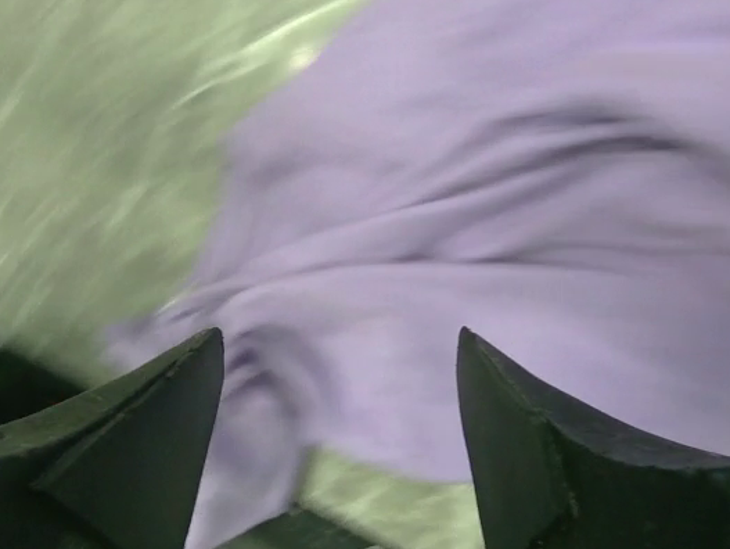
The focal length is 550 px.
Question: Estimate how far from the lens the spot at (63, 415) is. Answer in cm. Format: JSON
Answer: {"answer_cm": 8.8}

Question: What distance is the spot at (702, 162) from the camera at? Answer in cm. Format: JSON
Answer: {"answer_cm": 25.5}

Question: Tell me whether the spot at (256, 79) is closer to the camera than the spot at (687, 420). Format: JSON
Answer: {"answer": false}

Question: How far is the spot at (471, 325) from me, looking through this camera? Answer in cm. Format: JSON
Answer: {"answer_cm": 30.0}

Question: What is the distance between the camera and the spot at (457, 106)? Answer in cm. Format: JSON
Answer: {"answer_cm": 29.0}

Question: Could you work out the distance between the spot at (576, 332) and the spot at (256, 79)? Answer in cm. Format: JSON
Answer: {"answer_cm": 23.5}

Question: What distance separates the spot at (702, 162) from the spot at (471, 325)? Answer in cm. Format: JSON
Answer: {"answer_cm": 13.6}

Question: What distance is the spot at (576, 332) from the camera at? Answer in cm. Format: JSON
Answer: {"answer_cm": 28.1}

